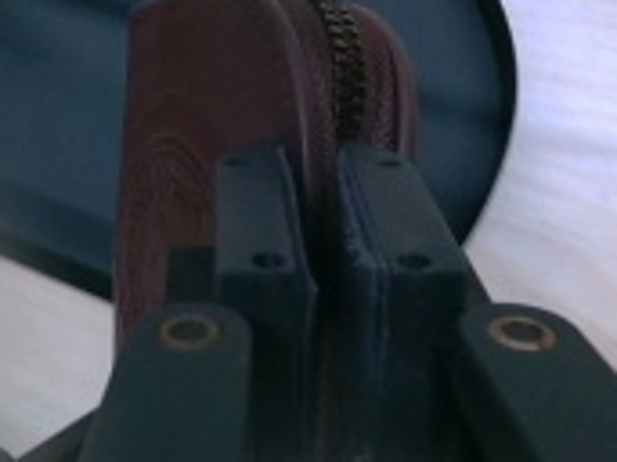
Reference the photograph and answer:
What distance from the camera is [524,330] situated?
0.251ft

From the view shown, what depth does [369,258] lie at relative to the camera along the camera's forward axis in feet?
0.271

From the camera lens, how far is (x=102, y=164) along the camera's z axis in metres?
0.271

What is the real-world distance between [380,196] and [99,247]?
19.7cm

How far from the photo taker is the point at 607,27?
0.818 ft

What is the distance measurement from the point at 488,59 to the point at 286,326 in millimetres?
193

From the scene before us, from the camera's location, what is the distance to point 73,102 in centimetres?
27.2

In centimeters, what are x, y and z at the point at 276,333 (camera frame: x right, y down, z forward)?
(-0.3, 1.0, 8.0)

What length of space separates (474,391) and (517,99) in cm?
18.5

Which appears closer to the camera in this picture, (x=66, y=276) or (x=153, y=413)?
(x=153, y=413)

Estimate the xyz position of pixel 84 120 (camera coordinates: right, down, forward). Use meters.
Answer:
(-0.080, -0.039, 0.272)

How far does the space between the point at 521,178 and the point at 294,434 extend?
7.47 inches

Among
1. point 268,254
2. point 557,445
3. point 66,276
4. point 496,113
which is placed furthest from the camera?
point 66,276

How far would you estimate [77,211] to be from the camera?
0.274 m

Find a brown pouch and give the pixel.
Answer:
(250,113)

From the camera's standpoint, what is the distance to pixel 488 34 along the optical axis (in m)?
0.250

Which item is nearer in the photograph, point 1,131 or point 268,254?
point 268,254

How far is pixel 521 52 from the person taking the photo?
253 mm
